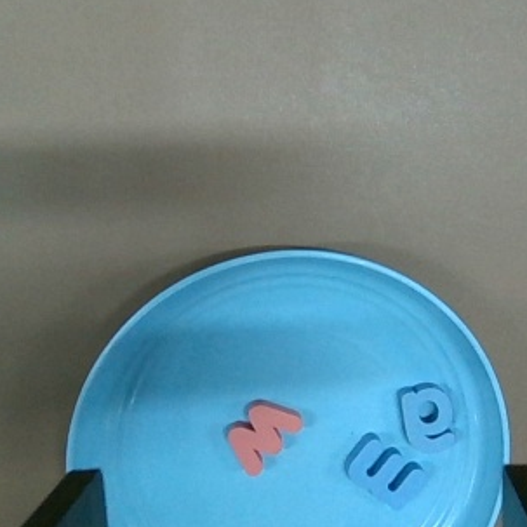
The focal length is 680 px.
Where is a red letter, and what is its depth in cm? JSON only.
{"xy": [265, 437], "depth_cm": 30.8}
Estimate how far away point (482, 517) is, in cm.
31.4
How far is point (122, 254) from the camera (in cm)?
30.2
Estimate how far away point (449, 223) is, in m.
0.318
